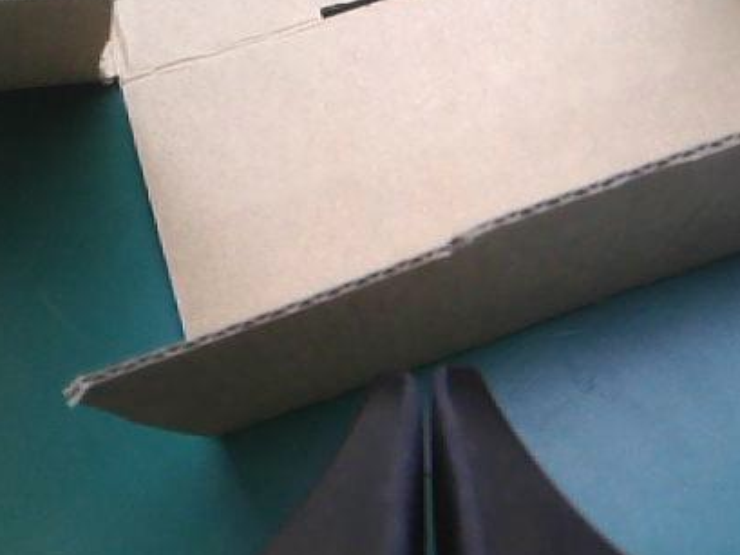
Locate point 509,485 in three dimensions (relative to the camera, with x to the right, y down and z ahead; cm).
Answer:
(1.3, 2.0, 8.8)

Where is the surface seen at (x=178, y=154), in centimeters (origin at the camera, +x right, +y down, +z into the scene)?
(-5.2, -3.4, 24.5)

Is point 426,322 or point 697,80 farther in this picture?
point 697,80

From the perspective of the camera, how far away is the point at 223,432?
8.71 inches

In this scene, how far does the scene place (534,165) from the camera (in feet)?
0.779

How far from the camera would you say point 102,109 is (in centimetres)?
25.0

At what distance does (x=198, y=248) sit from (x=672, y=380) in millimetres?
125

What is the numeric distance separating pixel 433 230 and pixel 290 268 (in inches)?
1.52

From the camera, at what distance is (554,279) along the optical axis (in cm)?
18.4

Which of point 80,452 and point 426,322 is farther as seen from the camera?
point 80,452

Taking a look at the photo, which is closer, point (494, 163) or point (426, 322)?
point (426, 322)

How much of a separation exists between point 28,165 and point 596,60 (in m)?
0.158

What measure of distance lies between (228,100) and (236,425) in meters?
0.091

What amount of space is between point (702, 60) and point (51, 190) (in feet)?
0.596

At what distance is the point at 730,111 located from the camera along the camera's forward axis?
0.238 m

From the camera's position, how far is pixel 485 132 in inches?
9.48

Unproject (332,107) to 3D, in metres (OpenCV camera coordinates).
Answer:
(-0.011, -0.047, 0.246)

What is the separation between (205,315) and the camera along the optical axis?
23.3 cm

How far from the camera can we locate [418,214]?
0.774 ft

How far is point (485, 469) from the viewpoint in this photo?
0.091 meters

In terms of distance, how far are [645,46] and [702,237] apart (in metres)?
0.077
